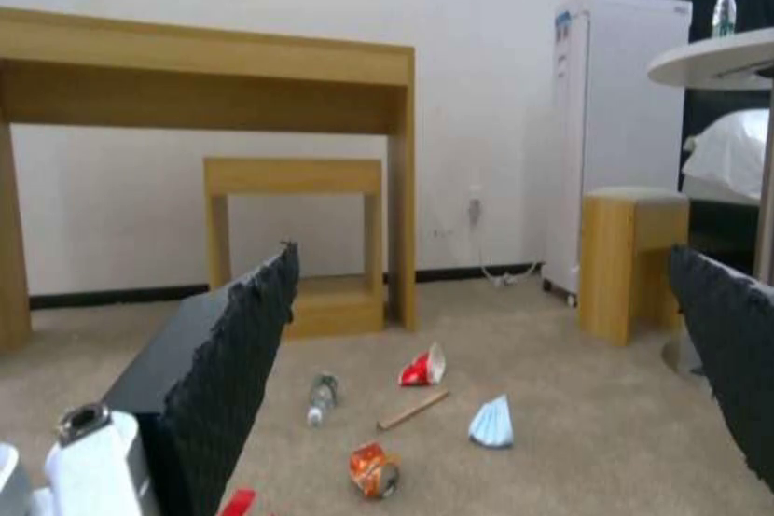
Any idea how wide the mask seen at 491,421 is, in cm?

9.5

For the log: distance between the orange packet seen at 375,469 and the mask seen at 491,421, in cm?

28.4

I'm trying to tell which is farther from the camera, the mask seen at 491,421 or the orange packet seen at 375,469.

mask

